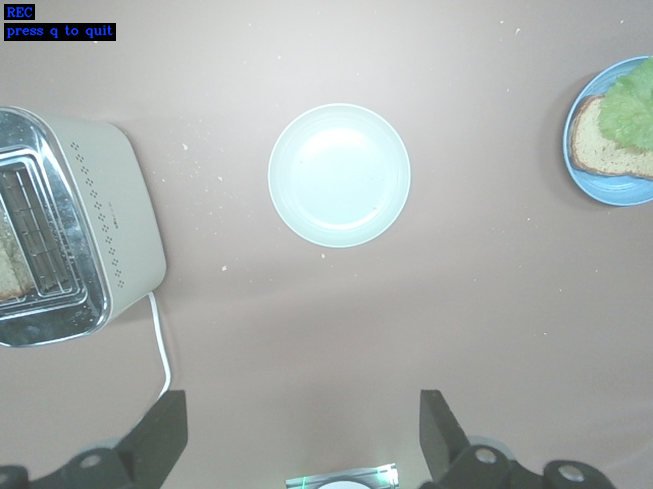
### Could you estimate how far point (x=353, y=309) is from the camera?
61.9 cm

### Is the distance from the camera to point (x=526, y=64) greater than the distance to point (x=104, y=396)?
nope

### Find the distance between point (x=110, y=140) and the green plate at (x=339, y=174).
30.1 cm

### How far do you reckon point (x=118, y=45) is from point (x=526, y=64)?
55.9 cm

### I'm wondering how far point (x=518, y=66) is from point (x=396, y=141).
19.9 cm

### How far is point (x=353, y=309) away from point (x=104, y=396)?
43.9 cm

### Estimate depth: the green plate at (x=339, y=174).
56.7 cm

